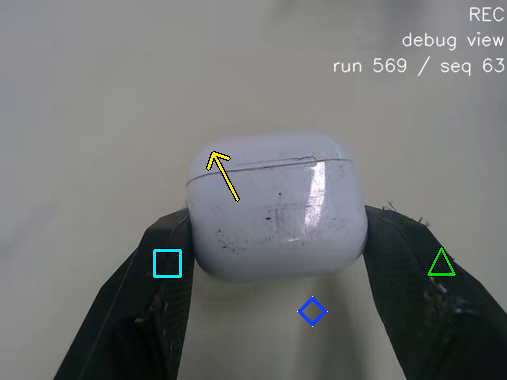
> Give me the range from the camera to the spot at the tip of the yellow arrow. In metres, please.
about 0.092 m
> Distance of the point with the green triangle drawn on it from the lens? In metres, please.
about 0.065 m
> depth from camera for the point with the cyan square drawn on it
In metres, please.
about 0.067 m
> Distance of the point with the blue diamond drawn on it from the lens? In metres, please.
about 0.104 m
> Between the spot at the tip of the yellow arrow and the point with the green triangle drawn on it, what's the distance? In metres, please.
about 0.064 m
